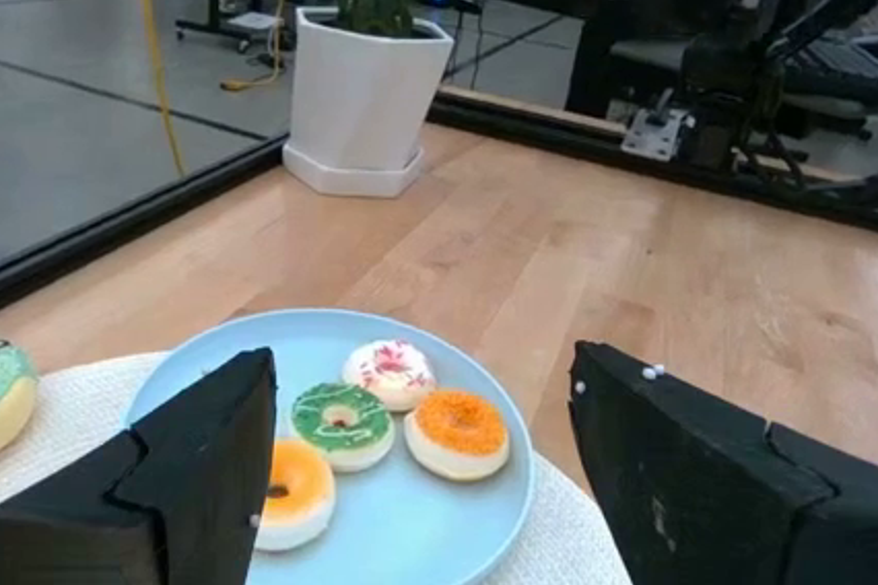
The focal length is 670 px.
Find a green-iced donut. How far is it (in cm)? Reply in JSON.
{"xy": [343, 425], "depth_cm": 31.6}
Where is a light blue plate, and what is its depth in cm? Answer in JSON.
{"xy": [421, 534], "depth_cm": 28.5}
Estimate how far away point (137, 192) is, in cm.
242.1
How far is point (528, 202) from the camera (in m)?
0.610
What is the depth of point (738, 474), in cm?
6.5
